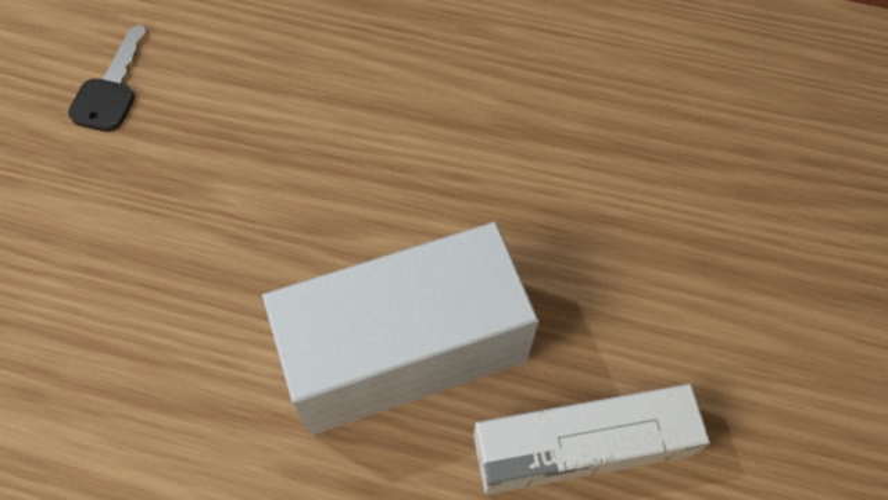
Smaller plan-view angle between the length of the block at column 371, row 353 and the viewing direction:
69 deg
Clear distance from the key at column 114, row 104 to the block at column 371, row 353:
12.2cm
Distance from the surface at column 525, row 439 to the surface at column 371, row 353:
6.0cm
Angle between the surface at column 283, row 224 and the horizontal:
0 deg
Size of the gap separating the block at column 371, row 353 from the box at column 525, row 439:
1.9cm
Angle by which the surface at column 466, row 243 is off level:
0 deg
